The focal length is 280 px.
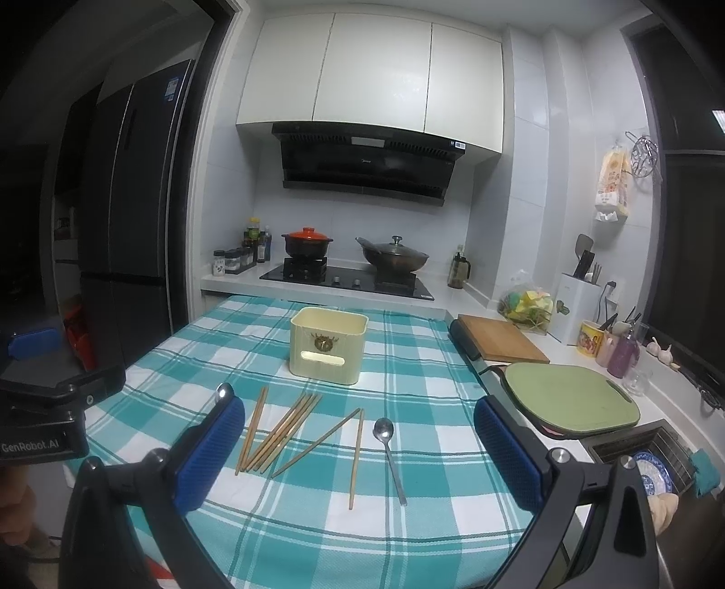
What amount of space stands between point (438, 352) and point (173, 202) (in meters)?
1.125

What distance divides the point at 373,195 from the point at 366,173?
0.602 ft

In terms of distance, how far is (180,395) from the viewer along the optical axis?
1.508 feet

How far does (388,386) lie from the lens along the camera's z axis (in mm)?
609

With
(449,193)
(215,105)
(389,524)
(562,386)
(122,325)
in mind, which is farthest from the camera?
(449,193)

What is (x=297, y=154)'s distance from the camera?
121.8cm

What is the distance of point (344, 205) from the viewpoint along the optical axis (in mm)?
1477

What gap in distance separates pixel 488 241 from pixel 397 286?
492 millimetres

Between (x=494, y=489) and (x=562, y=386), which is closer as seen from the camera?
(x=494, y=489)

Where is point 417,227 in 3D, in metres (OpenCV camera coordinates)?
(0.337, -0.487, 1.497)

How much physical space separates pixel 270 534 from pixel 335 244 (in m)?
1.466

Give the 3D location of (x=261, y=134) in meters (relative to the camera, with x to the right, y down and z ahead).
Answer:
(-0.510, -0.951, 1.192)

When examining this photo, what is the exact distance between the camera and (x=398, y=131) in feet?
3.334

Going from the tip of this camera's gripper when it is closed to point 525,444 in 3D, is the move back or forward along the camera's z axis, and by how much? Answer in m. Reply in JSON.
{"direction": "back", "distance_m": 0.055}

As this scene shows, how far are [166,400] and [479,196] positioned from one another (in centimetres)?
155.9

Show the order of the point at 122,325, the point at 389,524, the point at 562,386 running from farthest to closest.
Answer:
the point at 122,325
the point at 562,386
the point at 389,524

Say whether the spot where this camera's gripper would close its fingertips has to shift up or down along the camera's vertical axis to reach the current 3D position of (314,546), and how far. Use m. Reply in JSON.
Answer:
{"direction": "down", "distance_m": 0.239}

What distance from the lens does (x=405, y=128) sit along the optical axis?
0.999 m

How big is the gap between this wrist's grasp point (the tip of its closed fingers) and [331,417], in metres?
0.397

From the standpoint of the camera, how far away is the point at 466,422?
504mm

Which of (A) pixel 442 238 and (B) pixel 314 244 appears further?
(A) pixel 442 238

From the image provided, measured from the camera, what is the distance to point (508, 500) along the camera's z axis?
1.015 ft

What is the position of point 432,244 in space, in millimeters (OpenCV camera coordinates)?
(427, -393, 1524)

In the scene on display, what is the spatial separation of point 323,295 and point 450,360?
1.721 feet

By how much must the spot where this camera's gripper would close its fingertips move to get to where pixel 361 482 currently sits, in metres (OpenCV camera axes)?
(0.005, 0.211, 0.226)

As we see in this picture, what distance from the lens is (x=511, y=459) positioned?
0.077 meters

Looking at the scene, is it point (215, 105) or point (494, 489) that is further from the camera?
point (215, 105)
